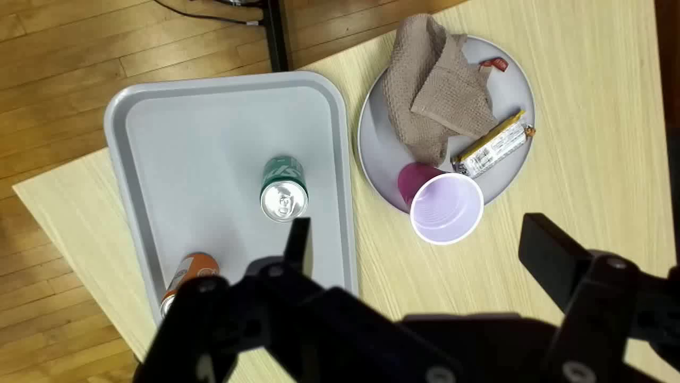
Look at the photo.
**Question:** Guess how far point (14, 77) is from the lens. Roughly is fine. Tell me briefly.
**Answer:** The camera is 109 cm from point (14, 77).

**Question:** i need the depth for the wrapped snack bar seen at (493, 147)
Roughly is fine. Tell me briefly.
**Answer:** 55 cm, roughly.

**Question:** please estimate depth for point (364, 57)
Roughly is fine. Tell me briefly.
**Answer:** Point (364, 57) sits about 52 cm away.

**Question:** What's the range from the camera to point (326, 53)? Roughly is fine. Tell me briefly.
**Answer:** It's about 121 cm away.

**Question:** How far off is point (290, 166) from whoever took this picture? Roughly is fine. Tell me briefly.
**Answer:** Maybe 49 cm.

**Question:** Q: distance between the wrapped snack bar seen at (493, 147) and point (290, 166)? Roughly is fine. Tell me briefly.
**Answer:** It's about 29 cm.

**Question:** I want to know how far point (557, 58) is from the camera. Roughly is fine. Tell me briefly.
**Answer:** Roughly 56 cm.

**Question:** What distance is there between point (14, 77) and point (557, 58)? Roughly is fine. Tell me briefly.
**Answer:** They're about 134 cm apart.

